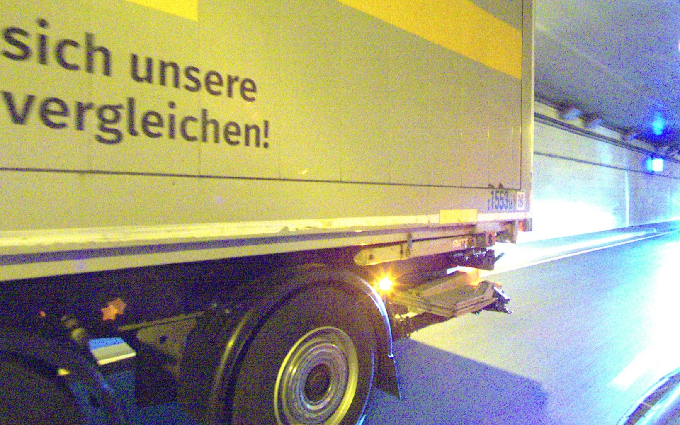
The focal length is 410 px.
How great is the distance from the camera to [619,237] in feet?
51.0

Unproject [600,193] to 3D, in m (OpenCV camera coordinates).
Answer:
(10.59, -0.77, 17.39)

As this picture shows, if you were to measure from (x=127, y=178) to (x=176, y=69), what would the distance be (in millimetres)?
636

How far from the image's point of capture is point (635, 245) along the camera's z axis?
13.8 m

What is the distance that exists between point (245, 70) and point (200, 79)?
20 cm

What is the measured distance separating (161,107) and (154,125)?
219 millimetres

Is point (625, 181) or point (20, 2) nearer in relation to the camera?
point (20, 2)

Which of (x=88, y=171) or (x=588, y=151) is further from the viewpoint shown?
(x=588, y=151)

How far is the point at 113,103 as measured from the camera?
1.46 m

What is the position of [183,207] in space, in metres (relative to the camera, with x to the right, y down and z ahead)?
(-0.59, -0.02, 1.53)

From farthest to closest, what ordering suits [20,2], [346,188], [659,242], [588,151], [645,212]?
[645,212]
[588,151]
[659,242]
[346,188]
[20,2]

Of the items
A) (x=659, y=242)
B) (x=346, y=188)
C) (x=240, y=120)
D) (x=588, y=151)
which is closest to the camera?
(x=240, y=120)

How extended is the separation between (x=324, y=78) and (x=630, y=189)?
904 inches

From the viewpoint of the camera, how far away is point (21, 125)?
1.24 meters

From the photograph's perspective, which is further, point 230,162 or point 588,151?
point 588,151

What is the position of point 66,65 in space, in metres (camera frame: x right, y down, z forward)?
(-0.91, -0.47, 1.30)

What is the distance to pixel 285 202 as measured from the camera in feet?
6.51

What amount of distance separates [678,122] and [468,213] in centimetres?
2062

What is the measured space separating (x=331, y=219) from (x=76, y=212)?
1288mm

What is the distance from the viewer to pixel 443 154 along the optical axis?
2867mm

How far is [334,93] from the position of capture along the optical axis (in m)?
2.19

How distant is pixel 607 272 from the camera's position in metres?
8.59

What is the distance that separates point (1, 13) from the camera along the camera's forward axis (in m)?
1.20
